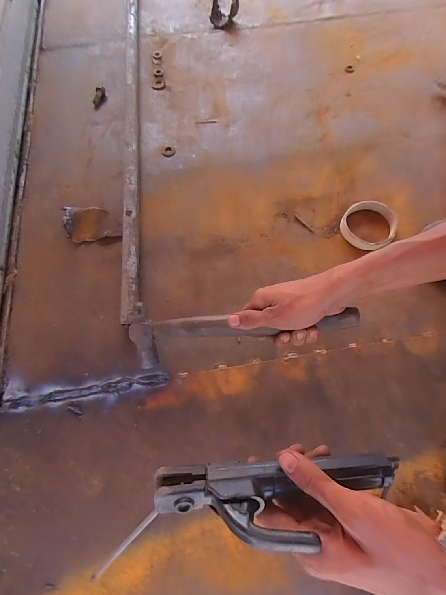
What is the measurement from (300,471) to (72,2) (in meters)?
1.122

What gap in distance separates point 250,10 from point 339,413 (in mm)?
933

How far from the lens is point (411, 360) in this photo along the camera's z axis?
0.429 metres

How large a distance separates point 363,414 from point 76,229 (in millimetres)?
527

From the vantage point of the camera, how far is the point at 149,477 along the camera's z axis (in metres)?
0.372

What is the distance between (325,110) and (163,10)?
524mm

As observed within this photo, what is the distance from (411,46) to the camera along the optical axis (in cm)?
69.4

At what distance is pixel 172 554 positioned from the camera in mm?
351

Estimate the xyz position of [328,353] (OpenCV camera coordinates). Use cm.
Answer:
(15.3, 8.1, 43.3)

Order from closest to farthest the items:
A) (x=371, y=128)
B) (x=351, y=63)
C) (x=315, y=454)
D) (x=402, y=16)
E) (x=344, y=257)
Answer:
(x=315, y=454) → (x=344, y=257) → (x=371, y=128) → (x=351, y=63) → (x=402, y=16)

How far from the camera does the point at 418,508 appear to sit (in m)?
0.352

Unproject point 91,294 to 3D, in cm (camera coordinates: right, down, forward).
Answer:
(-20.7, -0.4, 46.9)

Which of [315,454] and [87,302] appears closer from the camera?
[315,454]

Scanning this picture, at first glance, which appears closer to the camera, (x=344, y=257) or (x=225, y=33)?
(x=344, y=257)

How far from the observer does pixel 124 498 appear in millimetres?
364

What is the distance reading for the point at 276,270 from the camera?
19.52 inches

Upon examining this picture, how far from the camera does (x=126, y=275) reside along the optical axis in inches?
17.89

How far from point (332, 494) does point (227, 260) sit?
358 millimetres

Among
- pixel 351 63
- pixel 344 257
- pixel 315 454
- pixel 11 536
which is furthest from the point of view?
pixel 351 63

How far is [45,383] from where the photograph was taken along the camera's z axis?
0.420 meters

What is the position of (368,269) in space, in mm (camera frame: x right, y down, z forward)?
(149, -29, 305)

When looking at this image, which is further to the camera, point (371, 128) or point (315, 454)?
point (371, 128)

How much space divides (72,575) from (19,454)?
0.503 feet
